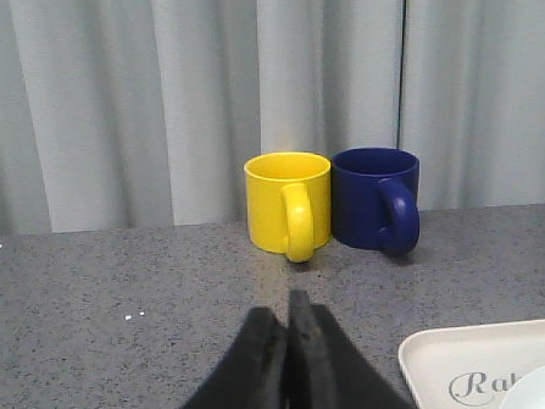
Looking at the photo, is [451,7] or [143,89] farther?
[143,89]

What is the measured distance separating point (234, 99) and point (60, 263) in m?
0.248

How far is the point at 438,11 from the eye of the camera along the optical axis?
0.598m

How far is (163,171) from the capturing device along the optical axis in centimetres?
68.1

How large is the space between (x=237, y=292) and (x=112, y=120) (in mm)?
251

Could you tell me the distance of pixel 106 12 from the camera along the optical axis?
0.622m

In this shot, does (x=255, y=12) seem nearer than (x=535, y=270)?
No

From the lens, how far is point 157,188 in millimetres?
690

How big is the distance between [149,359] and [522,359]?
0.274 meters

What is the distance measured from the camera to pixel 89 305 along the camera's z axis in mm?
530

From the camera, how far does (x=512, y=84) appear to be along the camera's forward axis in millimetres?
635

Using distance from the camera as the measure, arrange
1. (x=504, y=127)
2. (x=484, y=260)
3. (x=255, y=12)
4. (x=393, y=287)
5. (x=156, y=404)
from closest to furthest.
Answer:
1. (x=156, y=404)
2. (x=393, y=287)
3. (x=484, y=260)
4. (x=255, y=12)
5. (x=504, y=127)

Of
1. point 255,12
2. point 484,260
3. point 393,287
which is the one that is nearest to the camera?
point 393,287

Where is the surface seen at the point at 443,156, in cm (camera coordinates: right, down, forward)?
(19.1, -5.3, 66.8)

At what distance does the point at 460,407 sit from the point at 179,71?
414 millimetres

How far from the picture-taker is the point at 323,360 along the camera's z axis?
0.305 ft

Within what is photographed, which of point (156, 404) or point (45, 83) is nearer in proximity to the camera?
point (156, 404)

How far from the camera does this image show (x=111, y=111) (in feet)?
2.139

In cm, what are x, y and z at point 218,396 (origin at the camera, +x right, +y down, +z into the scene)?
(-0.7, 2.7, 8.3)

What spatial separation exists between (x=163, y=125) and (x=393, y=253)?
28.4 centimetres

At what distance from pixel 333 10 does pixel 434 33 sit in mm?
105

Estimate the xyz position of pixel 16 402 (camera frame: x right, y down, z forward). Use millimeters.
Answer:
(-177, 137, 421)

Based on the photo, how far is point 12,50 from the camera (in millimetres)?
623
